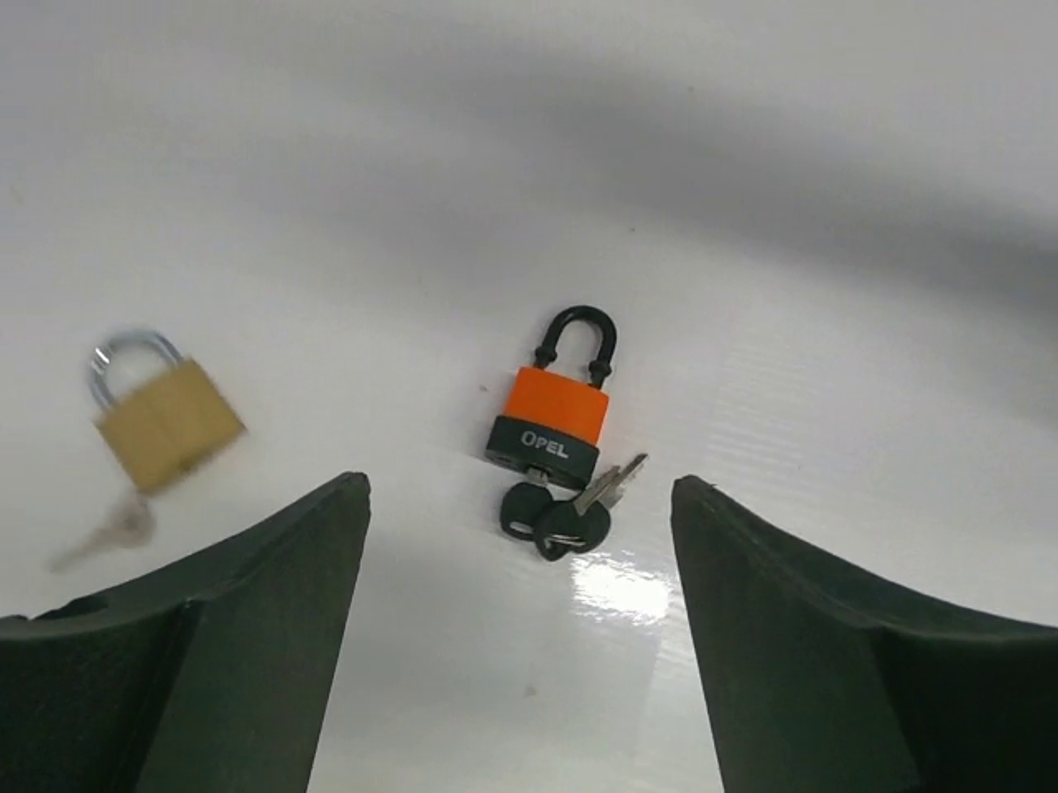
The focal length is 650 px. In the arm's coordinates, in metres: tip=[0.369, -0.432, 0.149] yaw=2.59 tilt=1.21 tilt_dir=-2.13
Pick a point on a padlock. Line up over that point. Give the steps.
Padlock: pixel (549, 428)
Spot straight below the gripper: (511, 550)
Error right in the picture ≈ 0.015 m
Error up in the picture ≈ 0.047 m
Picture right, in the arm's axes = (cos(yaw), sin(yaw)) = (cos(2.59), sin(2.59)) = (-0.852, 0.524)
Picture up, in the arm's axes = (-sin(yaw), cos(yaw)) = (-0.524, -0.852)
Move = error right × picture right + error up × picture up = 0.015 × (-0.852, 0.524) + 0.047 × (-0.524, -0.852) = (-0.037, -0.032) m
Target = tip + move = (0.369, -0.432) + (-0.037, -0.032) = (0.332, -0.464) m
Distance to move = √((-0.037)² + (-0.032)²) = 0.049 m
Already lined up (within 0.02 m)? 0.049 ≥ 0.02, so no
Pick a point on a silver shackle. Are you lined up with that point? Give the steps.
Silver shackle: pixel (152, 339)
Spot straight below the gripper: (511, 550)
Error right in the picture ≈ -0.166 m
Error up in the picture ≈ 0.093 m
Picture right, in the arm's axes = (cos(yaw), sin(yaw)) = (cos(2.59), sin(2.59)) = (-0.852, 0.524)
Picture up, in the arm's axes = (-sin(yaw), cos(yaw)) = (-0.524, -0.852)
Move = error right × picture right + error up × picture up = -0.166 × (-0.852, 0.524) + 0.093 × (-0.524, -0.852) = (0.093, -0.166) m
Target = tip + move = (0.369, -0.432) + (0.093, -0.166) = (0.462, -0.598) m
Distance to move = √(0.093² + (-0.166)²) = 0.190 m
Lined up (within 0.02 m)? 0.190 ≥ 0.02, so no
